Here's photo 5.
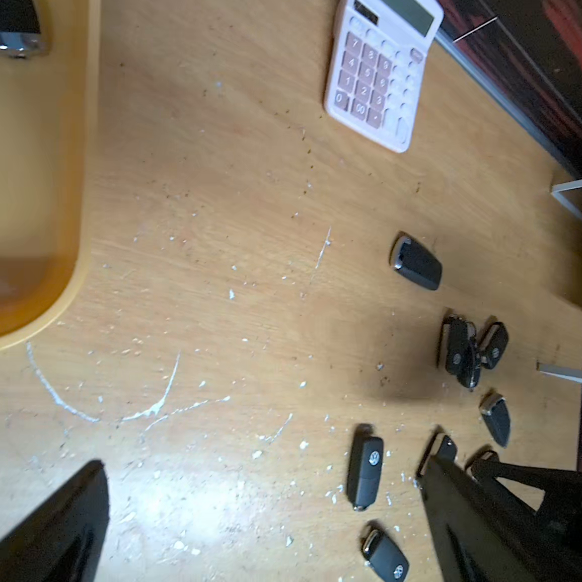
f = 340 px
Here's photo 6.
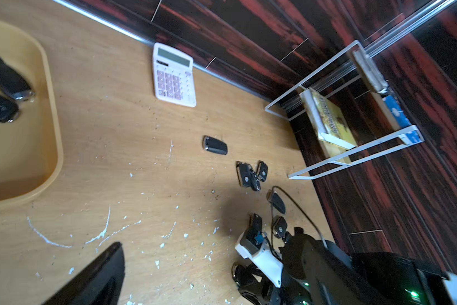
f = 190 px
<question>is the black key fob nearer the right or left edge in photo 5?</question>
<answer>right</answer>
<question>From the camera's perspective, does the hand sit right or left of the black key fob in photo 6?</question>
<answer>right</answer>
